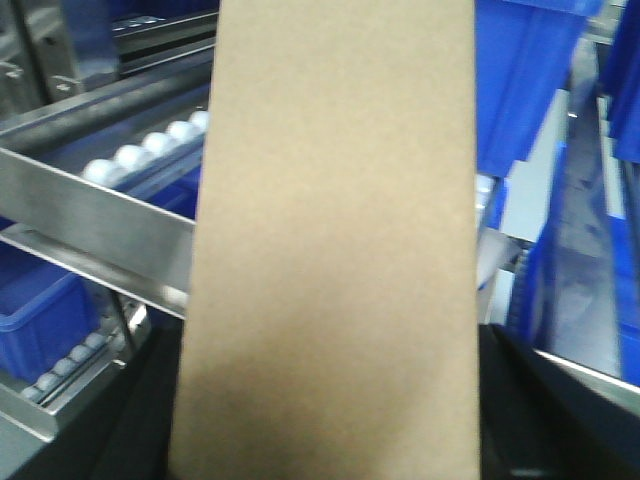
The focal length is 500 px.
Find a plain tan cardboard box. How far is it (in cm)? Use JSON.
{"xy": [330, 364], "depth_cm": 8.4}
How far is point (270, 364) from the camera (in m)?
0.084
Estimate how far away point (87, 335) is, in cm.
90.8
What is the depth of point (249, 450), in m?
0.081
